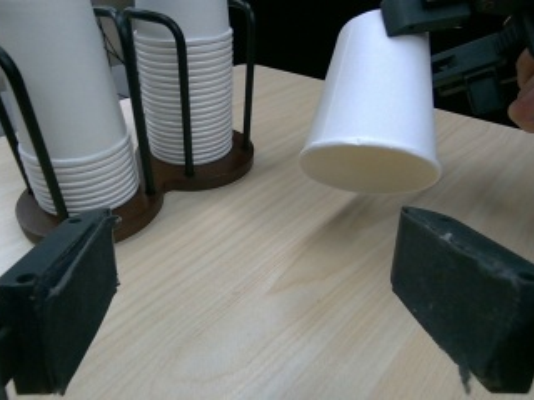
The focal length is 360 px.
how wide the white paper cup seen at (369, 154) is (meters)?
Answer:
~0.061 meters
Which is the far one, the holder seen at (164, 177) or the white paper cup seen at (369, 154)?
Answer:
the holder
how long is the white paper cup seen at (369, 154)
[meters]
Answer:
~0.092 meters
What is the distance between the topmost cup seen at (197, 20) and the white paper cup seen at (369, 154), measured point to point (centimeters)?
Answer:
~14.9 centimeters
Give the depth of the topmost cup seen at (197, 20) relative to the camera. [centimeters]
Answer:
~24.7 centimeters
